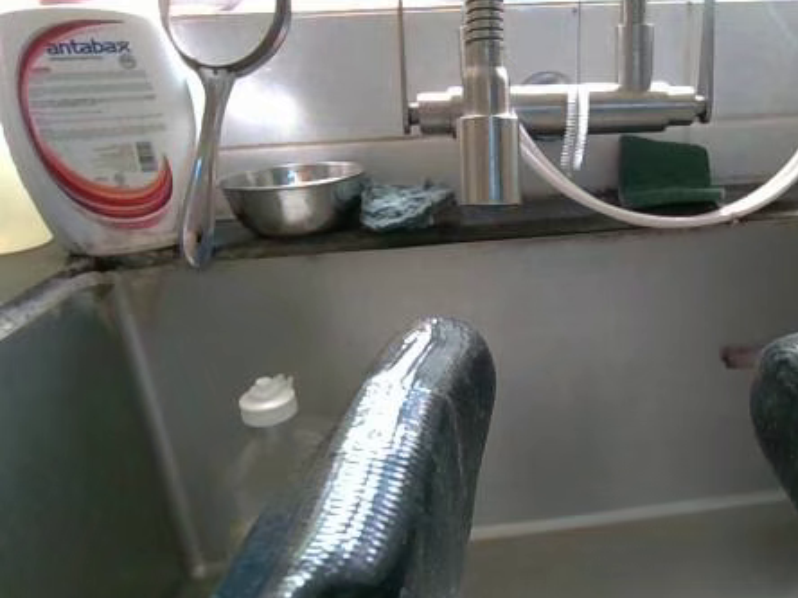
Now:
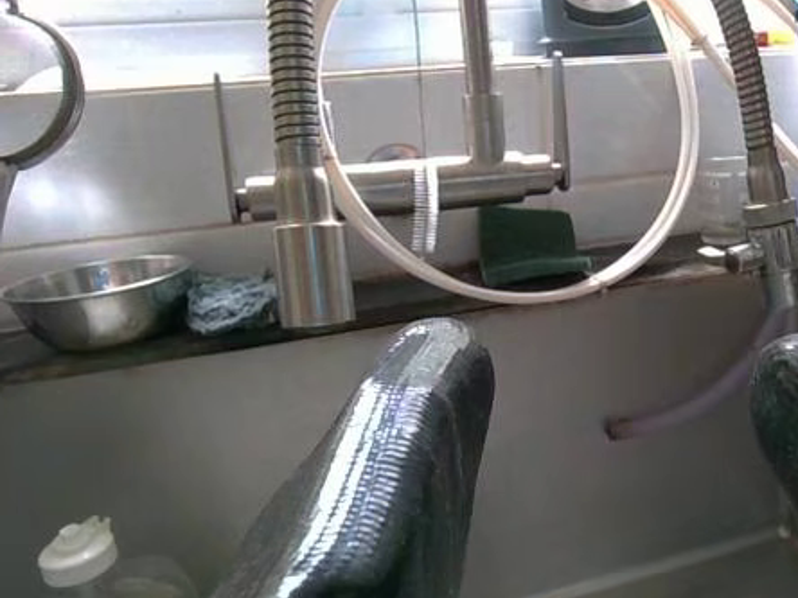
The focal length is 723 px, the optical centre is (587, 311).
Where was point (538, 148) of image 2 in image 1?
[683, 80]
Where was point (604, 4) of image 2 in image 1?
out of view
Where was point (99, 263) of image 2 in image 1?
[290, 165]
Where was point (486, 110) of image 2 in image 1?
[637, 40]
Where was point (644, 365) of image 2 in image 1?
[767, 299]
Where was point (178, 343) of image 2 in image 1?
[352, 238]
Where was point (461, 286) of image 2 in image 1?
[602, 205]
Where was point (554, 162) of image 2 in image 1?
[698, 94]
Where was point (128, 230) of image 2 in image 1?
[315, 138]
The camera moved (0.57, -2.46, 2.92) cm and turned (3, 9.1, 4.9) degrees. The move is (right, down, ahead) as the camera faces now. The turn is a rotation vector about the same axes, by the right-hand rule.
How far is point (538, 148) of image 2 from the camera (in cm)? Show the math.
In image 1: (683, 80)
Lens distortion: small
With the camera's turn undone = (683, 80) rotated by (-3, -9.1, -4.9) degrees = (549, 120)
Disparity in y = 120 - 148 = -28 px
Pixels from centre = 120 - 311 = -191 px
Depth = (focal length · move down - pixels from centre · move ahead) / disparity = (723 · (-2.46) - (-191) · 2.92) / (-28) = (-1778.58 - (-557.72)) / (-28) = -1220.86 / (-28) = 43.6 cm
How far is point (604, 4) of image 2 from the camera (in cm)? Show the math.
In image 1: out of view, so can't triangulate
Depth by eye ≈ 50.3 cm
